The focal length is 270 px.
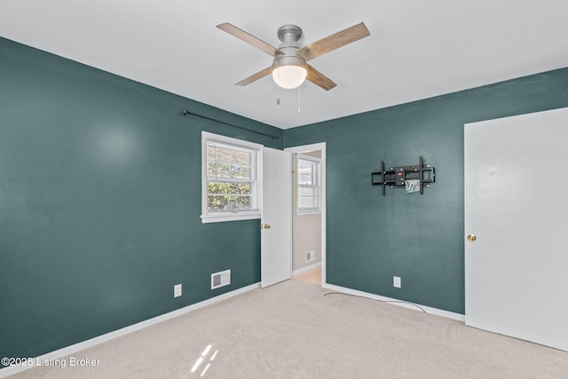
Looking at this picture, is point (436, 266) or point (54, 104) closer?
point (54, 104)

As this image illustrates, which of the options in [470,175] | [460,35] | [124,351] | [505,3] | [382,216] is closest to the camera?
[505,3]

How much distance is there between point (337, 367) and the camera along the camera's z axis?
2.15 metres

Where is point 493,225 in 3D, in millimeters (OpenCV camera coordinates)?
(2077, 353, 2709)

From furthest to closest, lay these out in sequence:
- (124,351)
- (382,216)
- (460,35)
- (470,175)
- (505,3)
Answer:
(382,216) > (470,175) > (124,351) > (460,35) > (505,3)

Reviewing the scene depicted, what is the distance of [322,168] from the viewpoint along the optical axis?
13.7 ft

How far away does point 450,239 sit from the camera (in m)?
3.10

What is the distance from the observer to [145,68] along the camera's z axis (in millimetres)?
2555

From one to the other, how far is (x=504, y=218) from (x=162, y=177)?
3.55 m

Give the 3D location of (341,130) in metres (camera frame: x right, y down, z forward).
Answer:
(0.85, -0.87, 4.03)

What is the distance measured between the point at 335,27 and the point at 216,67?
1.16 meters

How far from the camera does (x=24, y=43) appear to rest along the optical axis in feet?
7.08

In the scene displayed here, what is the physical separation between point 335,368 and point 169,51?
2.88m

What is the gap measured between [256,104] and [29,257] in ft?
8.79

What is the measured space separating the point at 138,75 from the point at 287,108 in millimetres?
1756

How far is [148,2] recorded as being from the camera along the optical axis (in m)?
1.67

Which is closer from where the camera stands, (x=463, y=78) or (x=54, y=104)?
(x=54, y=104)

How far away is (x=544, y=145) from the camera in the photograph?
2.49m

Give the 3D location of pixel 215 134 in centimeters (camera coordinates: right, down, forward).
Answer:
(-90, -72, 357)

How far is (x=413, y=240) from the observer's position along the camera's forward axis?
11.0 feet

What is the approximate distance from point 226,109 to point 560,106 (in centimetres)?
357

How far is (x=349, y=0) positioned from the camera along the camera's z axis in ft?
5.39

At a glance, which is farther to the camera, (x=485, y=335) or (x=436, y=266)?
(x=436, y=266)
